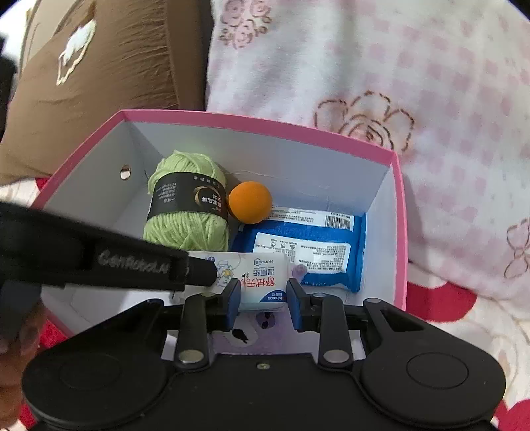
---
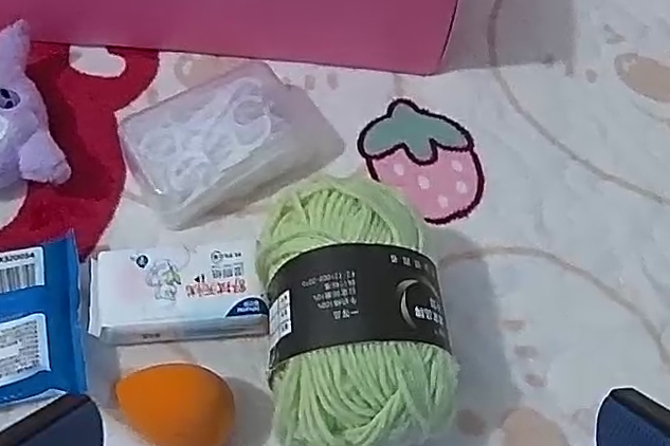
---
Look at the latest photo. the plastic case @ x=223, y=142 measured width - 60 mm
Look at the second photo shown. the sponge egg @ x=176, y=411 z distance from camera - 283 mm
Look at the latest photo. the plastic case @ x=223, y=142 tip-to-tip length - 92 mm
